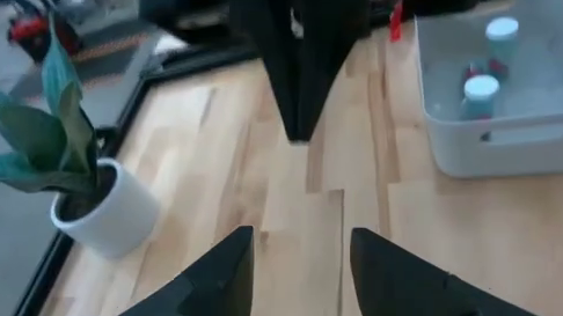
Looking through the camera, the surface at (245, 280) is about 85 mm away.
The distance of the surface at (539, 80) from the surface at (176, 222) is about 424 mm.
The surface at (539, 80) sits 395 mm from the camera.
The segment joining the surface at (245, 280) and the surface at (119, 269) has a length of 398 mm.
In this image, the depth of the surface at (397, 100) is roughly 450 mm.
